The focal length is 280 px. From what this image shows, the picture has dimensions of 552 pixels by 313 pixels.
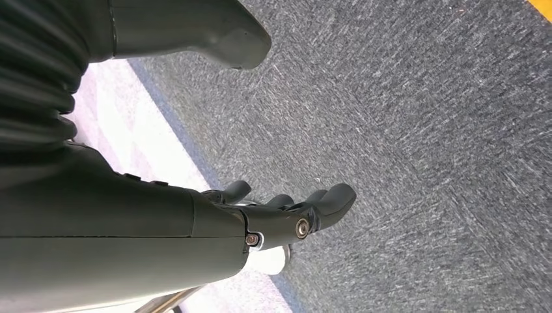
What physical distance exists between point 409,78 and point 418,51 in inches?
1.92

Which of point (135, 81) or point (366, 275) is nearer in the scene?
point (366, 275)

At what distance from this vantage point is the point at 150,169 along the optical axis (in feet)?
5.098

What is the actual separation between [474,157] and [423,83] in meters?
0.164

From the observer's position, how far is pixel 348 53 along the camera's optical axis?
0.590 meters

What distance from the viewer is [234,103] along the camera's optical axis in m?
0.886

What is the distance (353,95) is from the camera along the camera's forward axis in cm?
61.7

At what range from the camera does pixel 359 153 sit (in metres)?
0.662

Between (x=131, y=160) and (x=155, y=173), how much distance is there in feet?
0.987

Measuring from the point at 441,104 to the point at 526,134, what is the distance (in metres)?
0.134

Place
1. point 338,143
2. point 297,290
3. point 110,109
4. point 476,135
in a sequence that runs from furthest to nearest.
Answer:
point 110,109 → point 297,290 → point 338,143 → point 476,135

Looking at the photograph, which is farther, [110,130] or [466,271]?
[110,130]

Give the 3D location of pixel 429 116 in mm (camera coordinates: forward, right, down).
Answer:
(531, 295, -84)

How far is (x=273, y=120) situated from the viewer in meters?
0.804

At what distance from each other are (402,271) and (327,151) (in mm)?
357

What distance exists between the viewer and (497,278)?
1.831 feet

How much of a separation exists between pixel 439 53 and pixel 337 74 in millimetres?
204

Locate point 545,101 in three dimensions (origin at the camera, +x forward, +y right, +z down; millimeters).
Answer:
(420, 408, -89)

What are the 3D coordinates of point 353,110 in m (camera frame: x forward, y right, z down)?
(0.632, 0.176, -0.112)

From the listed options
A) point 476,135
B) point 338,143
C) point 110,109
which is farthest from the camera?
point 110,109

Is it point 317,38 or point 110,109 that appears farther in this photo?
point 110,109

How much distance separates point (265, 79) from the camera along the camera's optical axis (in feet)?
2.514

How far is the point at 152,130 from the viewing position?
4.431 ft
